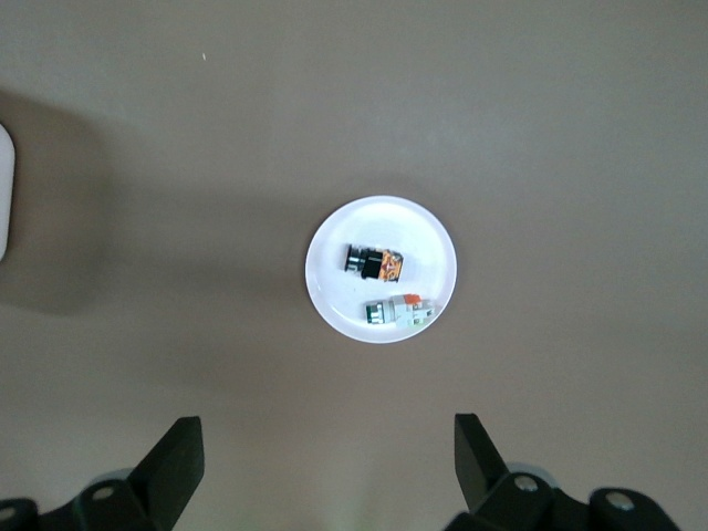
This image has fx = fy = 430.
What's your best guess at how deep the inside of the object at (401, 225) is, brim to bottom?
around 1.1 cm
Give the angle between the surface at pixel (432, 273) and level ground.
around 4 degrees
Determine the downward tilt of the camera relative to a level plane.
around 77 degrees
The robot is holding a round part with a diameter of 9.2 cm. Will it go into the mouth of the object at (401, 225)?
yep
